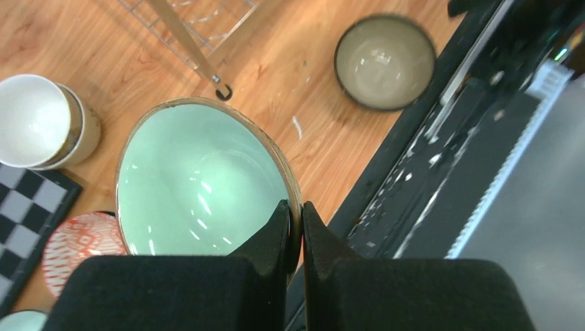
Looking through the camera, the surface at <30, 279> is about 42 centimeters away.
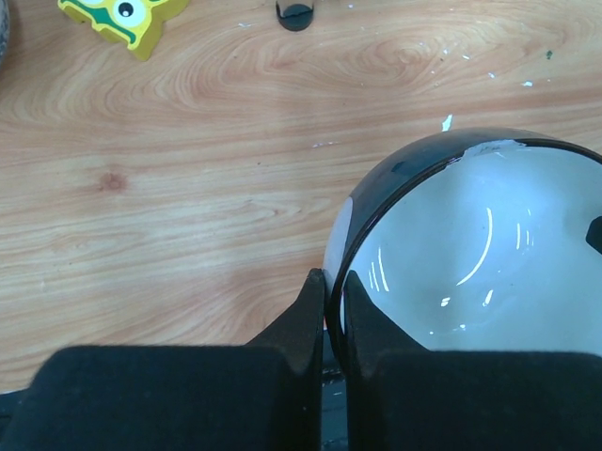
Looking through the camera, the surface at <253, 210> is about 26 centimeters away.
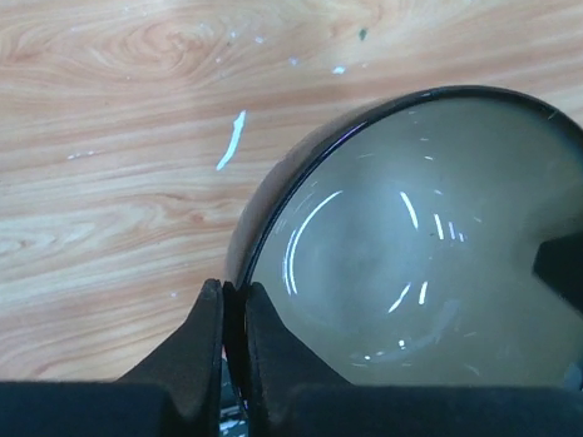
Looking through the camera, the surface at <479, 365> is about 19 centimeters away.
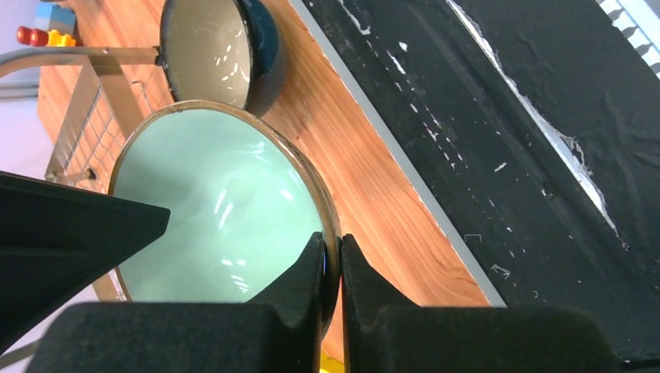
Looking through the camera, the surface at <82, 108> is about 50 centimeters away.
